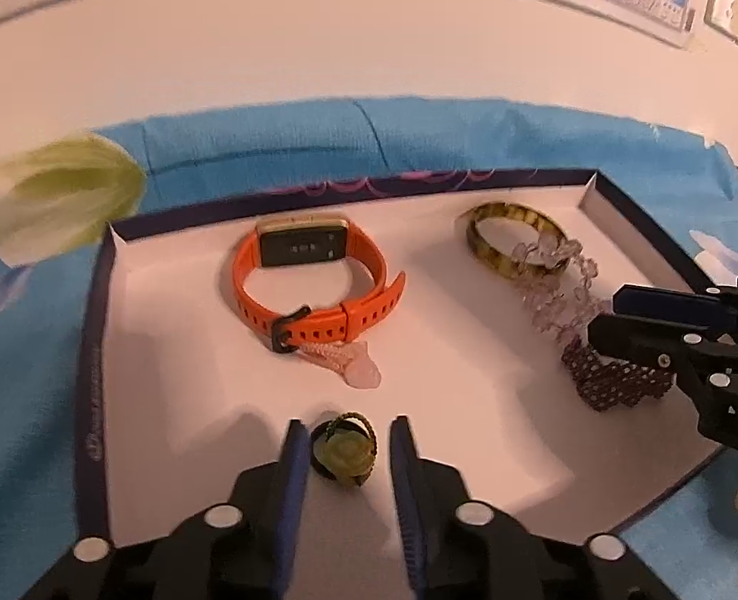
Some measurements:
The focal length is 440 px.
closer to camera (the orange watch located at (x=308, y=280) vs the pink charm located at (x=347, y=362)): the pink charm
estimated depth of the shallow white tray located at (x=172, y=358): 16.0 cm
closest between the spot at pixel (x=241, y=11) and the spot at pixel (x=284, y=421): the spot at pixel (x=284, y=421)
the spot at pixel (x=61, y=360) observed depth: 15.3 cm
viewer distance to the spot at pixel (x=336, y=469): 13.1 cm
the spot at pixel (x=610, y=581) camera distance: 5.1 cm
